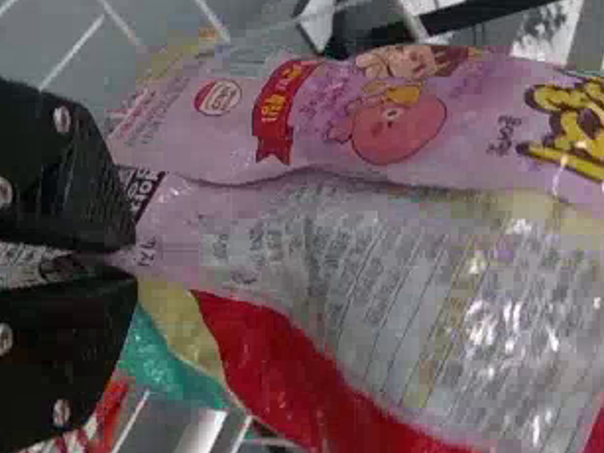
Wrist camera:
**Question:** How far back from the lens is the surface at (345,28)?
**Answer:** Approx. 2.01 meters

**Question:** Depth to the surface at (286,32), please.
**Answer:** Approx. 1.86 meters

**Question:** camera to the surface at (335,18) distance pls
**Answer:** Approx. 2.00 meters

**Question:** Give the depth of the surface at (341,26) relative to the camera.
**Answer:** Approx. 2.00 meters

